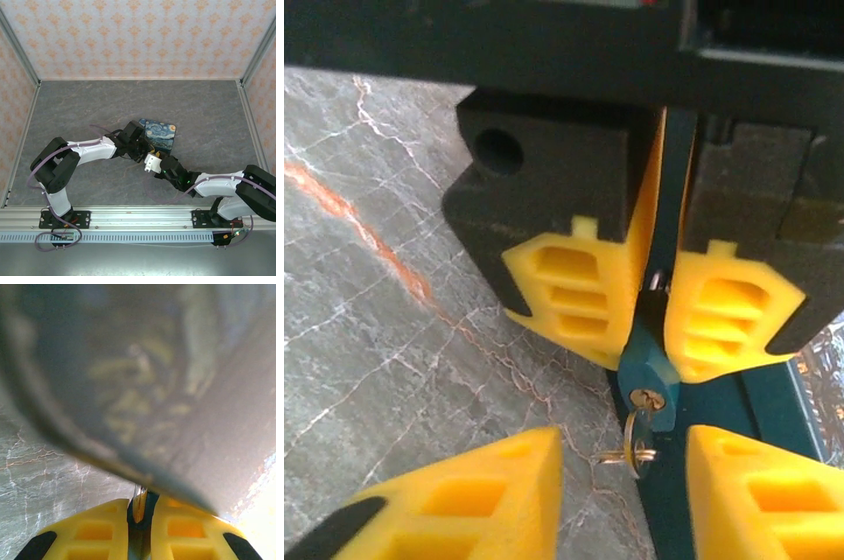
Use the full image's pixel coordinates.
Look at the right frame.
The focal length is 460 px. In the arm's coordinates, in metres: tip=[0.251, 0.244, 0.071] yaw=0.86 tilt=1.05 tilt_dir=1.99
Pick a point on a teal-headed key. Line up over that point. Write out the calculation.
Teal-headed key: at (649, 375)
Spot straight below the gripper: (509, 461)
Gap right in the image ≈ 0.001 m
Gap up in the image ≈ 0.014 m
Image right, in the arm's axes = (cos(yaw), sin(yaw)) = (cos(0.86), sin(0.86)) = (0.652, 0.758)
Image up, in the arm's axes = (-sin(yaw), cos(yaw)) = (-0.758, 0.652)
Move = gap right × image right + gap up × image up = 0.001 × (0.652, 0.758) + 0.014 × (-0.758, 0.652) = (-0.010, 0.010) m
Goal = tip + move = (0.251, 0.244) + (-0.010, 0.010) = (0.241, 0.254) m
Length of the move = √((-0.010)² + 0.010²) = 0.014 m
Lined up before moving (within 0.02 m)? 0.014 < 0.02, so yes
